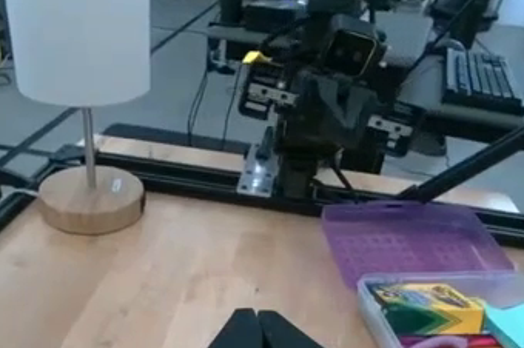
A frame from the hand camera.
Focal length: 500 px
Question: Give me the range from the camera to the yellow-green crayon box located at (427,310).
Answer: approximately 19.6 in

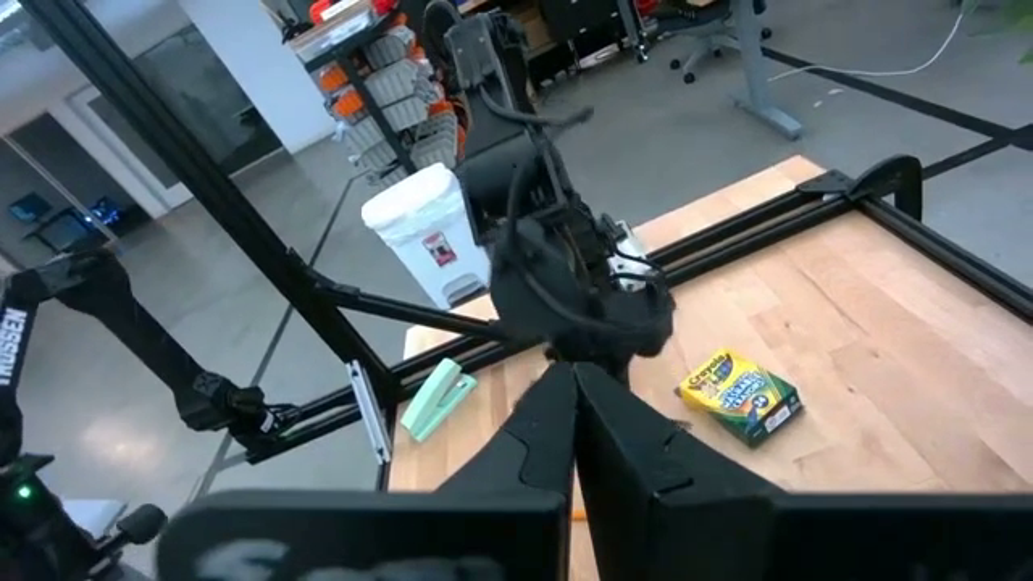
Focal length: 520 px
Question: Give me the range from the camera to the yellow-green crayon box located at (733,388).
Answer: approximately 21.5 in

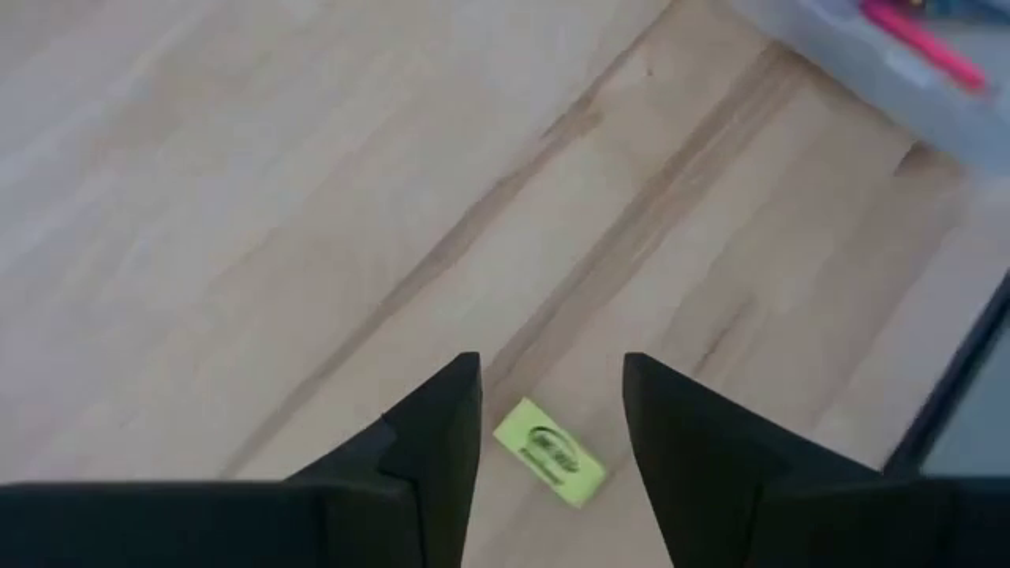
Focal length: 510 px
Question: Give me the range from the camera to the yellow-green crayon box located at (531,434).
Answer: approximately 7.8 in

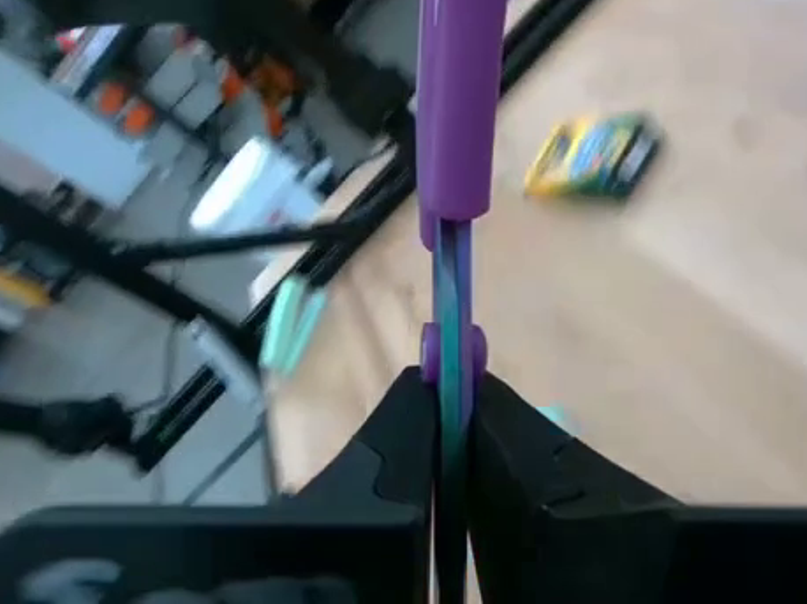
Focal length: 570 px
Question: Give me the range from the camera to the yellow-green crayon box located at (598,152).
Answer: approximately 19.1 in

